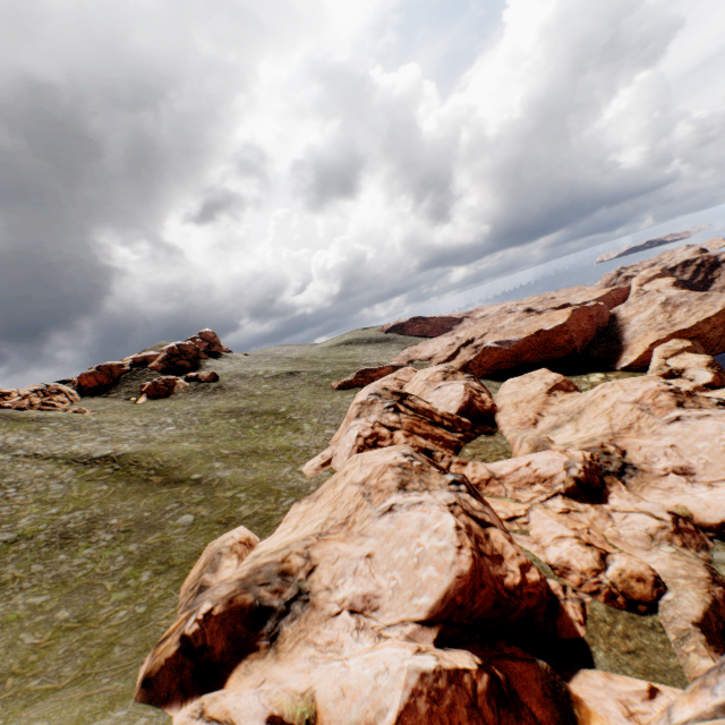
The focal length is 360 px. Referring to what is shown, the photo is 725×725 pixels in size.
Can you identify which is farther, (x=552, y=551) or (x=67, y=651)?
(x=552, y=551)

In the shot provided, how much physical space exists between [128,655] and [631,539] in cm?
2944

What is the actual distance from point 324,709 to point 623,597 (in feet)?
54.5

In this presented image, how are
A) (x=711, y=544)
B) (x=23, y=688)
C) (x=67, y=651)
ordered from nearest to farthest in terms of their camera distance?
(x=23, y=688)
(x=67, y=651)
(x=711, y=544)

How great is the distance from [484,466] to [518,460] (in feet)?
10.00

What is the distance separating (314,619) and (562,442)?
1133 inches

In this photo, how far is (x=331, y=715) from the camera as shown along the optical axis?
502 inches

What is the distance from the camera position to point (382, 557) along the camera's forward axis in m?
19.0

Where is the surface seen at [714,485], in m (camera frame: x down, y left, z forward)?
(8.74, -25.02, 25.78)

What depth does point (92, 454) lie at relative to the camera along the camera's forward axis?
37.1 metres

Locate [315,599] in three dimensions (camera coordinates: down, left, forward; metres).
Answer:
(11.77, 2.33, 17.98)

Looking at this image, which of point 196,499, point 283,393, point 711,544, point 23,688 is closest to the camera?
point 23,688

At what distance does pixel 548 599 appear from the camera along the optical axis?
1930cm

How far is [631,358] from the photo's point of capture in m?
59.6

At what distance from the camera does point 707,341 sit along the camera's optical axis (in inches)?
2218

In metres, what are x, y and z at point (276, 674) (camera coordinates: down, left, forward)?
(12.96, 3.55, 15.05)

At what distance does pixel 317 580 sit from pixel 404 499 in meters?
6.39

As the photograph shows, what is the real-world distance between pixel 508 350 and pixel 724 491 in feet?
139

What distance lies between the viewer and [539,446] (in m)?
33.8

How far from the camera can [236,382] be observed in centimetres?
6962

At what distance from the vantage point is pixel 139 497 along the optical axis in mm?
31078

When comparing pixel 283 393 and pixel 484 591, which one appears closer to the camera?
pixel 484 591

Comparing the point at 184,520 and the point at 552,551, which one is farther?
the point at 184,520
